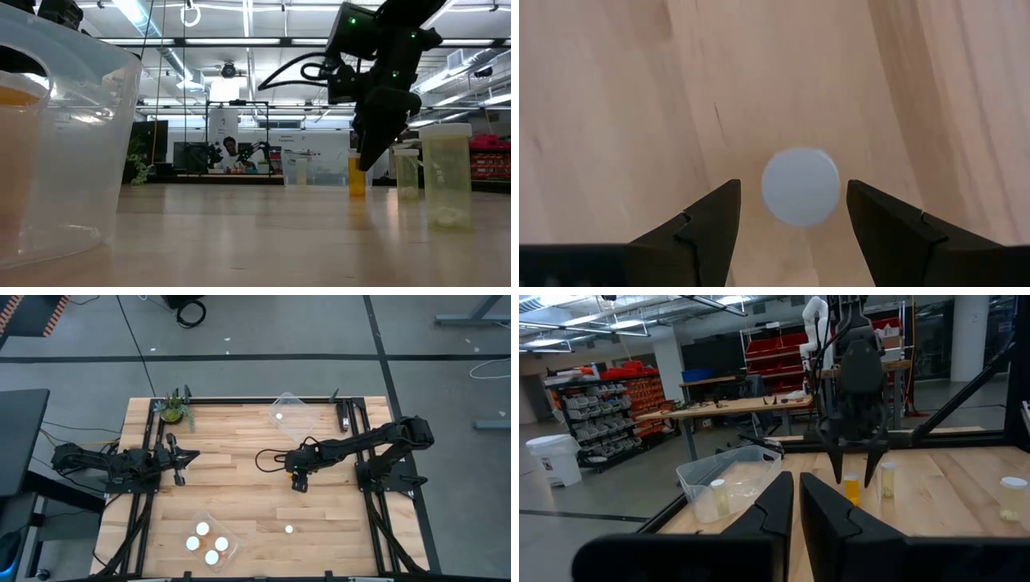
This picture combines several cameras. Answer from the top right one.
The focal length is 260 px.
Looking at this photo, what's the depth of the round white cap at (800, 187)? 8.8 centimetres
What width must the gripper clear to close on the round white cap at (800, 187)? 2.7 centimetres
